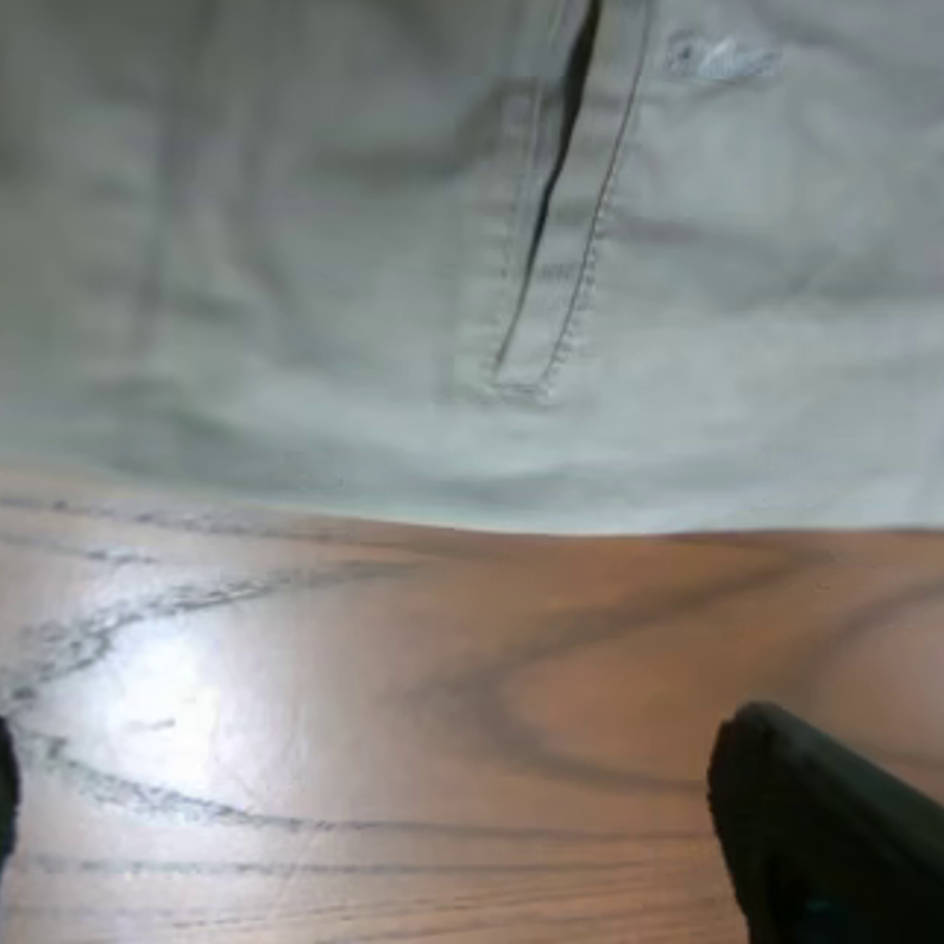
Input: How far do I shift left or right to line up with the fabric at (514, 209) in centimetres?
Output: Right 3.2 cm.
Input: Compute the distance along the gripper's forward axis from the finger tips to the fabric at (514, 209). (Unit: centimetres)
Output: 13.3 cm.
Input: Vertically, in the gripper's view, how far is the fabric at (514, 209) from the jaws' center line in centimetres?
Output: Up 2.2 cm.
